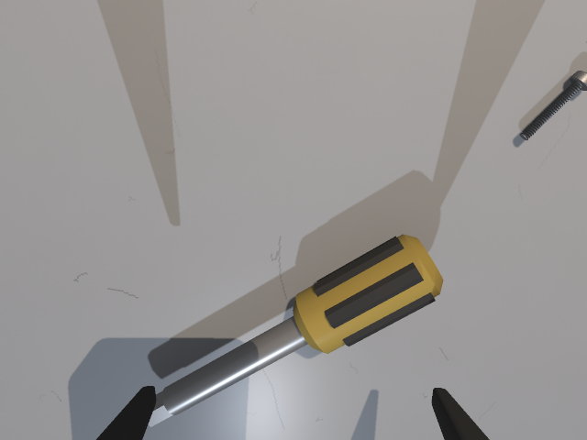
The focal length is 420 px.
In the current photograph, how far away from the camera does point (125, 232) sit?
0.440ft

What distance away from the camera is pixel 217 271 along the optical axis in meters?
0.139

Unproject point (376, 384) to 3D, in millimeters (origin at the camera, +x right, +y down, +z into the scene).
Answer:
(31, 61, 156)

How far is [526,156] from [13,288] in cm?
16.9

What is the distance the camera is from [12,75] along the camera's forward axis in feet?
0.386

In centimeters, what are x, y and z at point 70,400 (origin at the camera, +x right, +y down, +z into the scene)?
(-8.2, 6.6, 15.6)

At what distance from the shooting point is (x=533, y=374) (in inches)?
6.14

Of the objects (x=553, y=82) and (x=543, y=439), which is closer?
(x=553, y=82)

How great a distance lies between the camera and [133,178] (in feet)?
0.421

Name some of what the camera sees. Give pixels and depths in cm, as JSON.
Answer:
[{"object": "bolt", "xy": [558, 104], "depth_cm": 11.9}, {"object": "screwdriver", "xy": [322, 319], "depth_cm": 12.3}]

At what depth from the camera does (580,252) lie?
0.140m

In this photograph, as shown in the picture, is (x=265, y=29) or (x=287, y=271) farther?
(x=287, y=271)

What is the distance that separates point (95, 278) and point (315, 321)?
74 millimetres

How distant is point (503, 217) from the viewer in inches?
5.31

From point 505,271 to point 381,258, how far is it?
0.164ft

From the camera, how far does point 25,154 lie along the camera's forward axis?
12.5 cm

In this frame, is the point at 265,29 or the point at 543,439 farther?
the point at 543,439

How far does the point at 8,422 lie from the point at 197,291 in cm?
9.3
